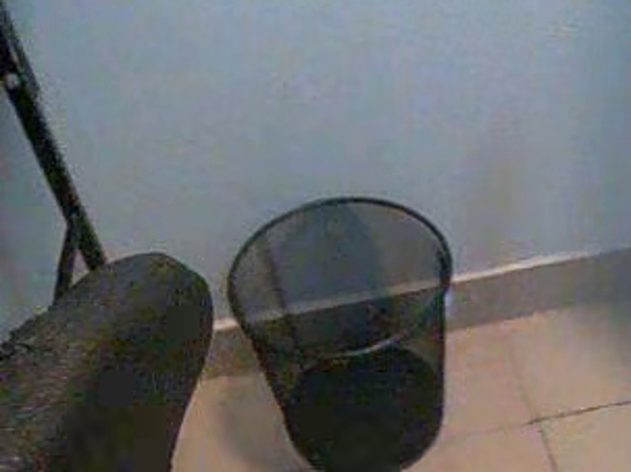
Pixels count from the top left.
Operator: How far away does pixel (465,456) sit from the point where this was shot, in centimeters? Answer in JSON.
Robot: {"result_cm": 99.7}
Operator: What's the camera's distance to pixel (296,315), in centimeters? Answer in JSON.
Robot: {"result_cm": 111.6}
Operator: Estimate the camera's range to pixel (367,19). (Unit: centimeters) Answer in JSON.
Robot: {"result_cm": 89.2}
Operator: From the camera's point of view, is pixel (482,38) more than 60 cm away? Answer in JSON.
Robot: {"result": true}
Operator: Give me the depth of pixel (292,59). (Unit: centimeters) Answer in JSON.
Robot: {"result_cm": 91.1}
